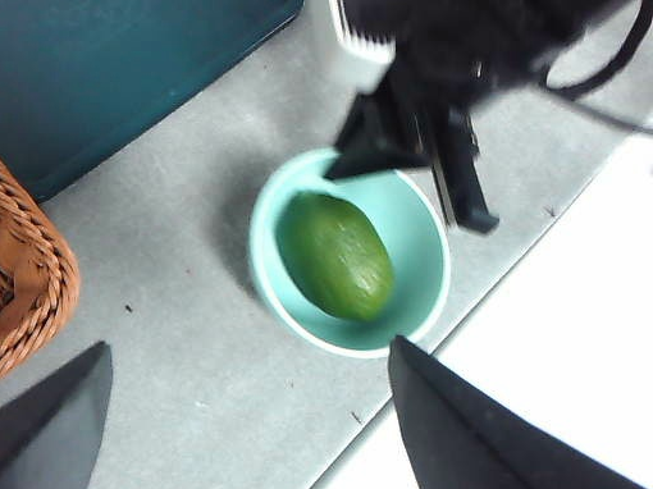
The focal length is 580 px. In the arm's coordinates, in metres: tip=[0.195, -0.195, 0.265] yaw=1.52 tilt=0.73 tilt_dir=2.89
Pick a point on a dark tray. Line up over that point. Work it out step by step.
Dark tray: pixel (90, 36)
Going straight down, the gripper lands at: (183, 405)
Gap right in the picture ≈ -0.073 m
Gap up in the picture ≈ 0.242 m
Picture right, in the arm's axes = (cos(yaw), sin(yaw)) = (cos(1.52), sin(1.52)) = (0.051, 0.999)
Picture up, in the arm's axes = (-sin(yaw), cos(yaw)) = (-0.999, 0.051)
Move = gap right × picture right + gap up × picture up = -0.073 × (0.051, 0.999) + 0.242 × (-0.999, 0.051) = (-0.245, -0.061) m
Target = tip + move = (0.195, -0.195) + (-0.245, -0.061) = (-0.050, -0.256) m
Distance to move = √((-0.245)² + (-0.061)²) = 0.252 m
Lined up to begin with (within 0.02 m)? 0.252 ≥ 0.02, so no
